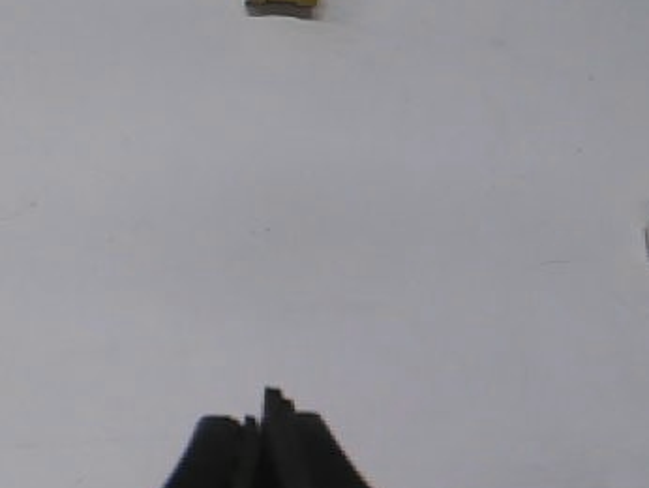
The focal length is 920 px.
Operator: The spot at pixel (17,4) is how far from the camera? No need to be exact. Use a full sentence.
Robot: The estimated depth of the spot at pixel (17,4) from the camera is 423 millimetres.
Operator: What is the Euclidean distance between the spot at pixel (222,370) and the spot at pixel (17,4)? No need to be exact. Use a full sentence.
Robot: The distance of the spot at pixel (222,370) from the spot at pixel (17,4) is about 209 millimetres.
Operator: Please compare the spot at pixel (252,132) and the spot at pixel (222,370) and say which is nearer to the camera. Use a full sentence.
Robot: Checking the spot at pixel (252,132) against the spot at pixel (222,370), the one with less depth is the spot at pixel (222,370).
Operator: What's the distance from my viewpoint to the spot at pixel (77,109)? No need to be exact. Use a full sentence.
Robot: The distance from the camera to the spot at pixel (77,109) comes out to 394 millimetres.
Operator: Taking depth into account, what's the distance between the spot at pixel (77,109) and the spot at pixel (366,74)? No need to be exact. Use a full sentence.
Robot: distance from the spot at pixel (77,109) to the spot at pixel (366,74) is roughly 133 millimetres
